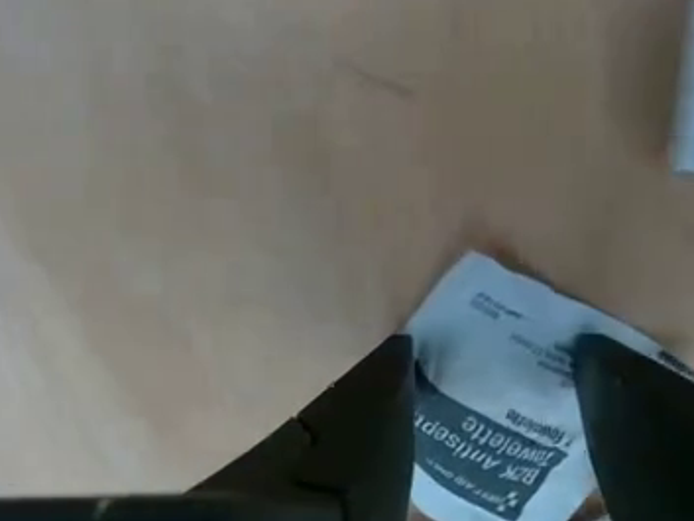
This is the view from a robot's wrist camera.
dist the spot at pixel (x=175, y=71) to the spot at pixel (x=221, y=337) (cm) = 4
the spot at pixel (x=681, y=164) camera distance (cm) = 8
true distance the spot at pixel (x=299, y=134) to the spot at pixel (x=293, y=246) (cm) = 2
